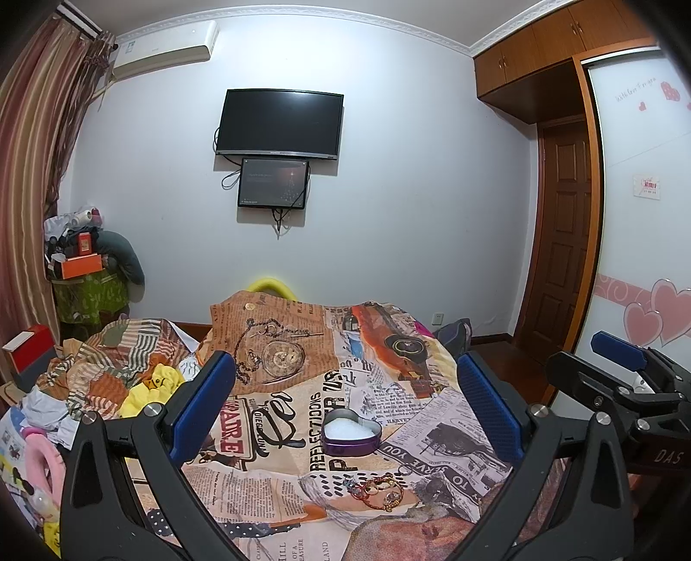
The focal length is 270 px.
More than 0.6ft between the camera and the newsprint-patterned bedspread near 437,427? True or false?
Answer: true
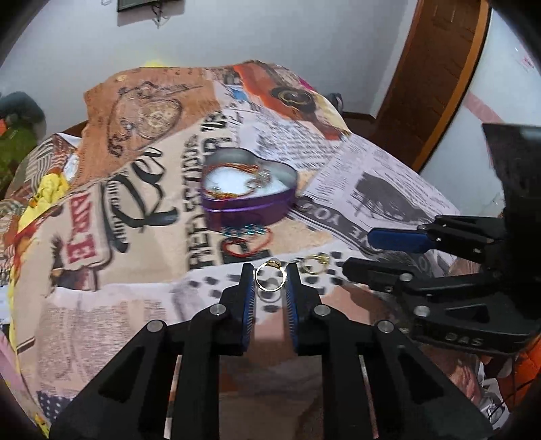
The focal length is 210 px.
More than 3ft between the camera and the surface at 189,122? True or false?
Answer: false
